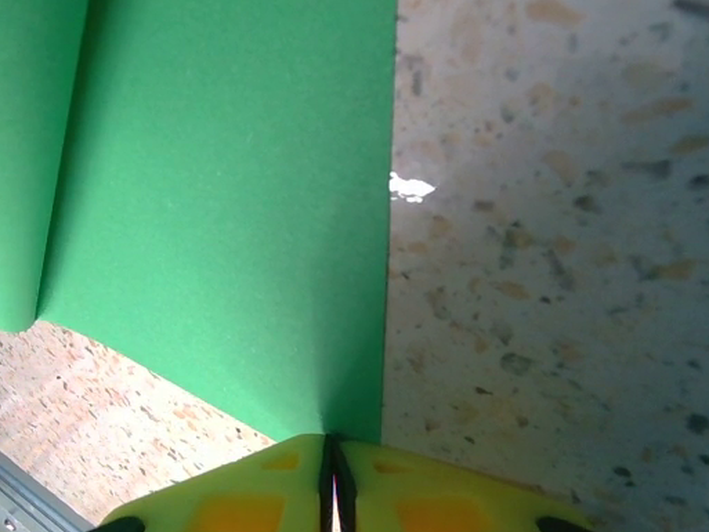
Between the spot at (71,308) and the spot at (32,373), the greater distance from the camera belongs to the spot at (32,373).
The camera is separated from the spot at (252,467) by 2.9 inches.
Checking the spot at (646,44) against the spot at (28,289), the farther from the camera turns out to be the spot at (28,289).
Of the spot at (324,173) and the spot at (632,87), the camera is farther from the spot at (324,173).
The spot at (71,308) lies at a distance from the spot at (632,87) of about 4.8 inches.
